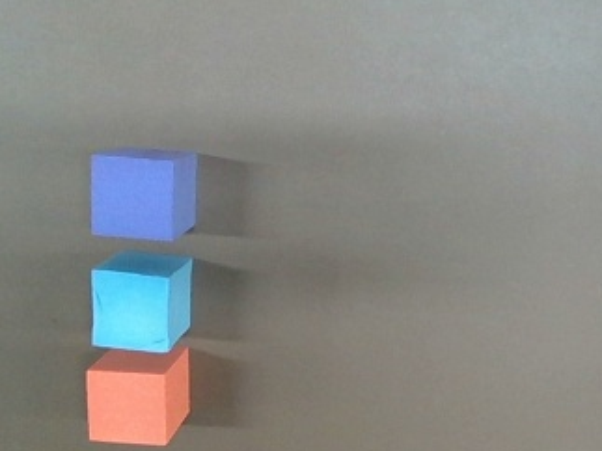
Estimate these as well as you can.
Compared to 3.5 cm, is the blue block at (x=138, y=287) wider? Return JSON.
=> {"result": true}
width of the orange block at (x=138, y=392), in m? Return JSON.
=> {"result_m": 0.079}
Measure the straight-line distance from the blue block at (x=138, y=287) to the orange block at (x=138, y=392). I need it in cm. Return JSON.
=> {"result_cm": 8.5}
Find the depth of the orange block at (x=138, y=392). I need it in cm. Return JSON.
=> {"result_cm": 55.8}
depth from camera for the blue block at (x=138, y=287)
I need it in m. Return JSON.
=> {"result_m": 0.540}
